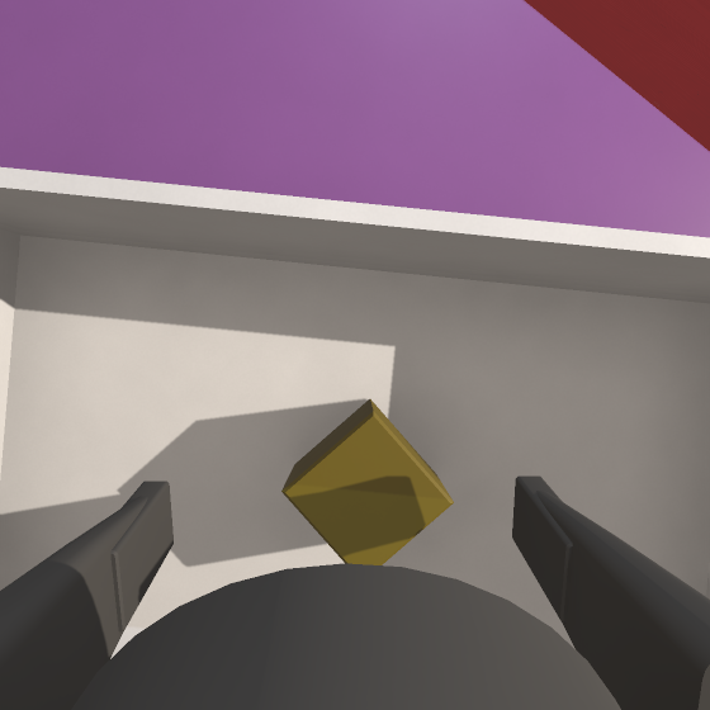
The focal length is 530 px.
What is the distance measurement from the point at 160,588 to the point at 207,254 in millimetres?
133

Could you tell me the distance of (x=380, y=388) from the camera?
208 millimetres

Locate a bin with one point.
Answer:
[322, 327]

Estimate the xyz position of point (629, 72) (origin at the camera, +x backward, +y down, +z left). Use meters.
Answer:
(-0.646, -0.342, -0.333)

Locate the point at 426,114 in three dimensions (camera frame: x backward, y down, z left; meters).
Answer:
(-0.208, -0.094, -0.028)

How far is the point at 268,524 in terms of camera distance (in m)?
0.209

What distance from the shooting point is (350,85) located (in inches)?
8.17

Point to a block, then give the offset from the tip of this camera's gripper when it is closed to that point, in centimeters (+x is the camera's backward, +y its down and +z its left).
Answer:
(367, 488), offset (-1.9, -0.1, -0.7)

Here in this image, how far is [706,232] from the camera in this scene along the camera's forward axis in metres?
0.209

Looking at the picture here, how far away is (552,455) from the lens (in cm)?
20.8

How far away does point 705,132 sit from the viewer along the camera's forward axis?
645 mm

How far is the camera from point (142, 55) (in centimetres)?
20.7

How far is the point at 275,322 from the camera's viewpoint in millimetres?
207

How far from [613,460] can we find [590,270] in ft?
0.288

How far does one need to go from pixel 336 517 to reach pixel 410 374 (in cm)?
6.4

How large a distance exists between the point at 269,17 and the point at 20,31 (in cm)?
9.7
